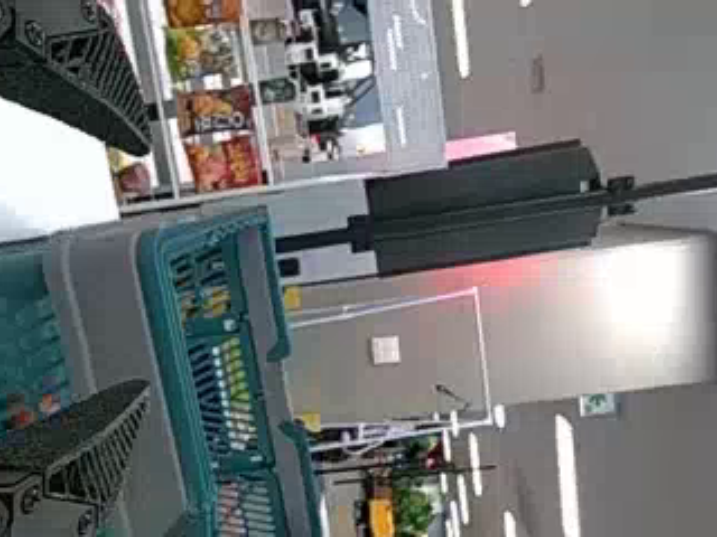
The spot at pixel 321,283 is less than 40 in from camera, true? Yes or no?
no

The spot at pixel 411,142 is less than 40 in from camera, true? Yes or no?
no

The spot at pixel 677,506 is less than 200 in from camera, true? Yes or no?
yes

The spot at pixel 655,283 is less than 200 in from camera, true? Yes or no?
yes

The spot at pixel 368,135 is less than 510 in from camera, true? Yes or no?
yes

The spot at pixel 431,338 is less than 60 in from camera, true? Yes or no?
no

